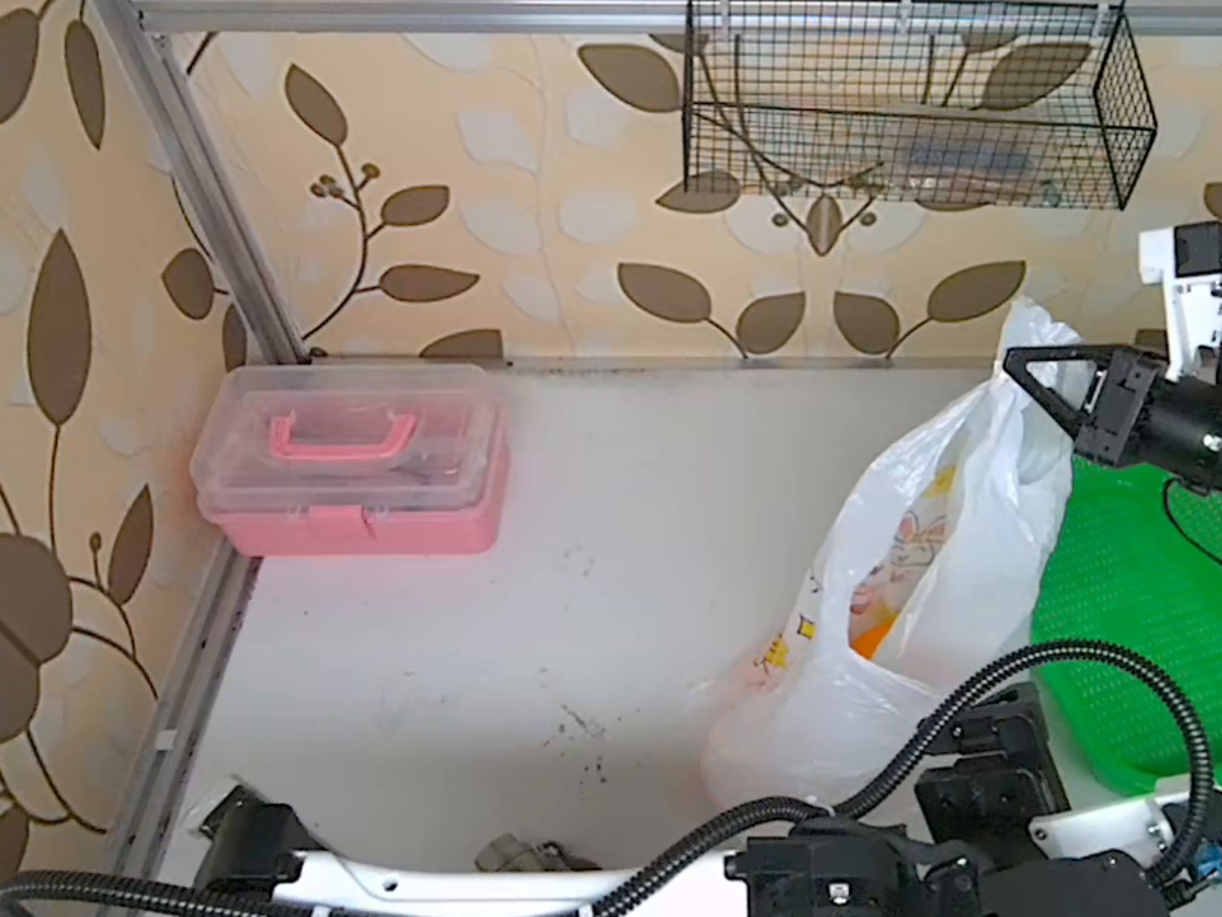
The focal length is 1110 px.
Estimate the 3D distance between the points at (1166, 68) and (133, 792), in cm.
112.0
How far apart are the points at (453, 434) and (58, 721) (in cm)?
38.3
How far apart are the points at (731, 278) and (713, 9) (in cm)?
31.6
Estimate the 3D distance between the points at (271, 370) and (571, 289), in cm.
35.7
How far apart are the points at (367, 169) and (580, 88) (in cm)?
23.7
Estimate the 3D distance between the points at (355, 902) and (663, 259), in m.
0.845
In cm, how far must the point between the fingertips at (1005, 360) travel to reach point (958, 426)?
5.2
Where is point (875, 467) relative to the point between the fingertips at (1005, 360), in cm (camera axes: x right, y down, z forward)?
-8.1, 6.9, 2.1
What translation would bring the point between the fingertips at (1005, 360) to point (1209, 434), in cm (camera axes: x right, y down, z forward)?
9.5, 5.1, -8.8
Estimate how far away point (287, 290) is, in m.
1.203
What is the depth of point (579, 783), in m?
0.925
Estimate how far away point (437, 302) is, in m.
1.214
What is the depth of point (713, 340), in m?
1.250
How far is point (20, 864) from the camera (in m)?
0.831
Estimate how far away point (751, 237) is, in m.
1.143
